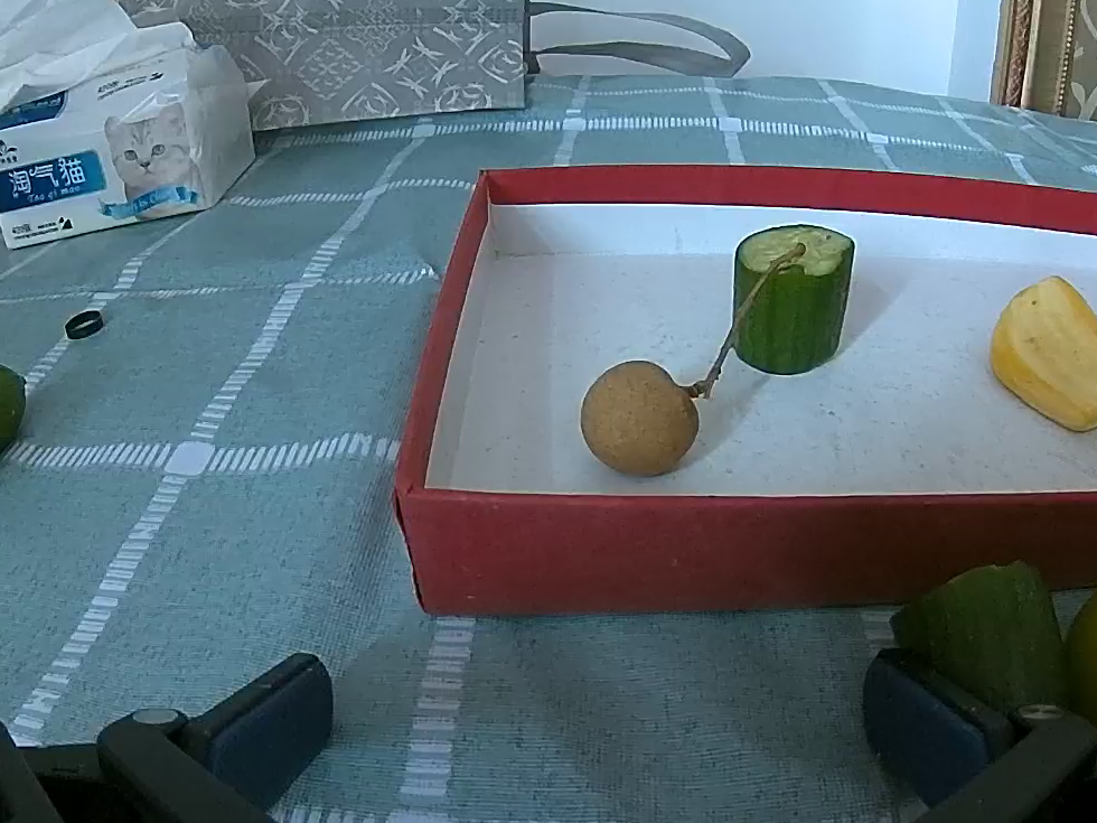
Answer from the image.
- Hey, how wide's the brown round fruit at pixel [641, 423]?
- Best guess: 1.1 in.
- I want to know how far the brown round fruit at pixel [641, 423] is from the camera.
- Looks like 7.8 in.
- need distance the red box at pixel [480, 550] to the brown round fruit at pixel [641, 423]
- Straight line: 2.2 in.
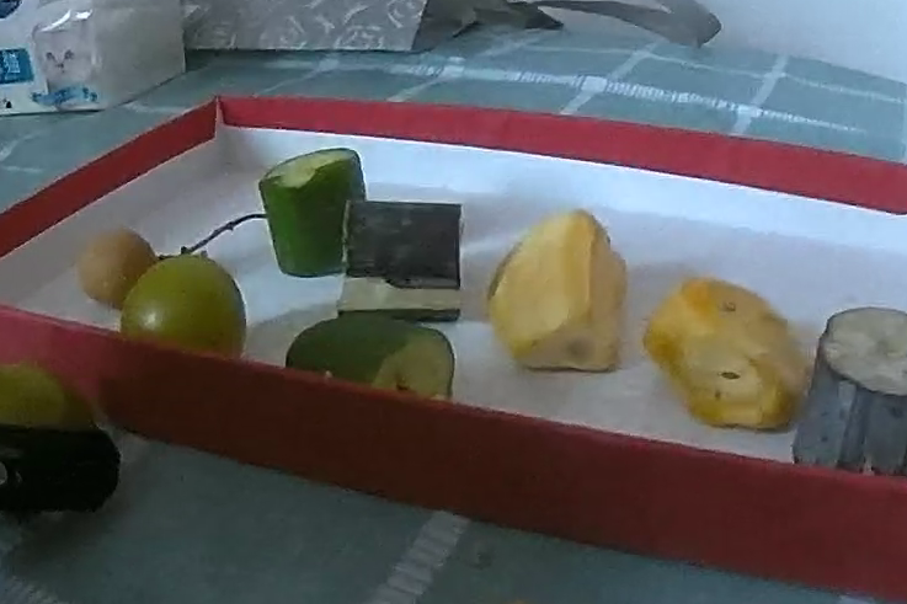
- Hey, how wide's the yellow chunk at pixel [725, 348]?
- Best guess: 1.8 in.
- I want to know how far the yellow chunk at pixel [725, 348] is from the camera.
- Looks like 8.9 in.
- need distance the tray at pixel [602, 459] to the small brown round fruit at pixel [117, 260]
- Straight line: 6.9 in.
